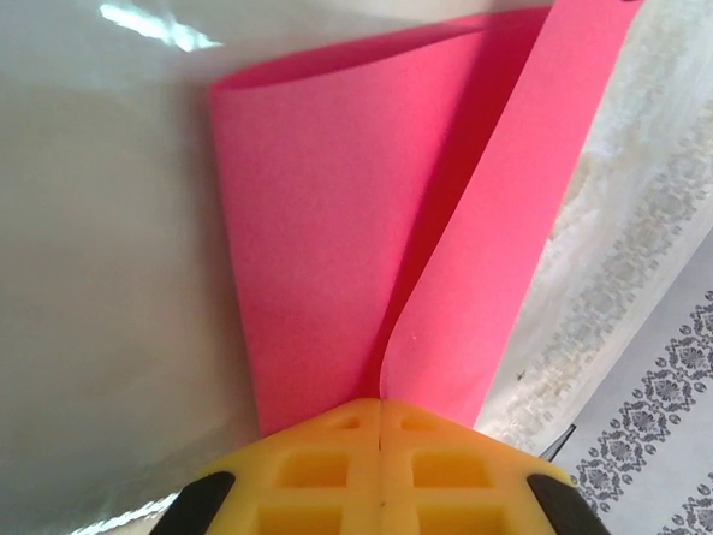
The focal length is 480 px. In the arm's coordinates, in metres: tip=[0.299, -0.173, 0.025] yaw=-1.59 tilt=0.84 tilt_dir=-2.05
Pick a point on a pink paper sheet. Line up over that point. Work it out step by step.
Pink paper sheet: at (397, 167)
Where the gripper would land: (361, 403)
Offset right in the picture ≈ 0.015 m
Offset up in the picture ≈ 0.047 m
Picture right, in the arm's axes = (cos(yaw), sin(yaw)) = (cos(-1.59), sin(-1.59)) = (-0.019, -1.000)
Picture up, in the arm's axes = (-sin(yaw), cos(yaw)) = (1.000, -0.019)
Move = offset right × picture right + offset up × picture up = 0.015 × (-0.019, -1.000) + 0.047 × (1.000, -0.019) = (0.047, -0.016) m
Goal = tip + move = (0.299, -0.173) + (0.047, -0.016) = (0.346, -0.189) m
Distance to move = √(0.047² + (-0.016)²) = 0.050 m
Lined up before the move (within 0.02 m)? 0.050 ≥ 0.02, so no
